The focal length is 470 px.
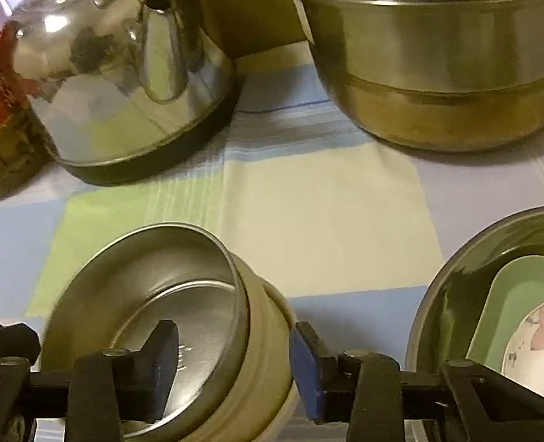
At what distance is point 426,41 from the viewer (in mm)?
286

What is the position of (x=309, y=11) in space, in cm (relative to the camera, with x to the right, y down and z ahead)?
(3.0, -15.8, 33.7)

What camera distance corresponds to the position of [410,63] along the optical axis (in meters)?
0.303

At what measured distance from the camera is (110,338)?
21.0 centimetres

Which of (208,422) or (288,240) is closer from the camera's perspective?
(208,422)

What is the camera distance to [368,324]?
0.299 metres

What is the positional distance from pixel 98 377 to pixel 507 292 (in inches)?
10.23

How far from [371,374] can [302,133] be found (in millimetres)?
366

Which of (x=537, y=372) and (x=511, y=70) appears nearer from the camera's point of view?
(x=537, y=372)

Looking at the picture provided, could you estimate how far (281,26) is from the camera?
0.536 metres

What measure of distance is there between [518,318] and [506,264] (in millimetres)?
35

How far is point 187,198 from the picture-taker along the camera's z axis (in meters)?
0.425

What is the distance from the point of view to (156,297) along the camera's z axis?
0.726ft

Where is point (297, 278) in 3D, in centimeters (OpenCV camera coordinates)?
(1.8, 4.1, 33.7)

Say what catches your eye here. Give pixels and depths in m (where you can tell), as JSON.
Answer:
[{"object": "green square dish", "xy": [515, 294], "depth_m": 0.270}, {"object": "checked tablecloth", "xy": [330, 212], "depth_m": 0.369}, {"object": "steel-lined bowl", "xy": [208, 319]}, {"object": "large steel bowl", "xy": [453, 309], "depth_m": 0.260}]

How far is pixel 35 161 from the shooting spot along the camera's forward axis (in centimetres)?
51.4

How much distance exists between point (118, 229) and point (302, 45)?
0.310 m

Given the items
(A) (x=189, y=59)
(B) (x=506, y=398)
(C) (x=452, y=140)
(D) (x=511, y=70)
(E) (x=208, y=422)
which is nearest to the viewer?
(B) (x=506, y=398)
